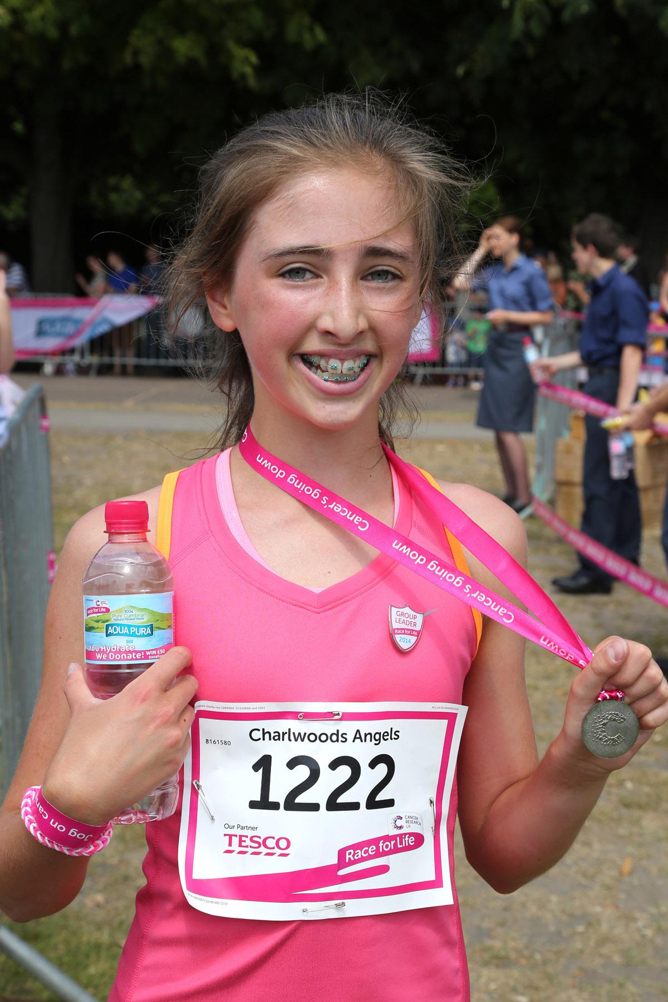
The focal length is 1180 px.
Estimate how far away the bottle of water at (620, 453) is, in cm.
708.2
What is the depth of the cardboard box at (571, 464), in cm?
907.0
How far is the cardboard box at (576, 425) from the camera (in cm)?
925.8
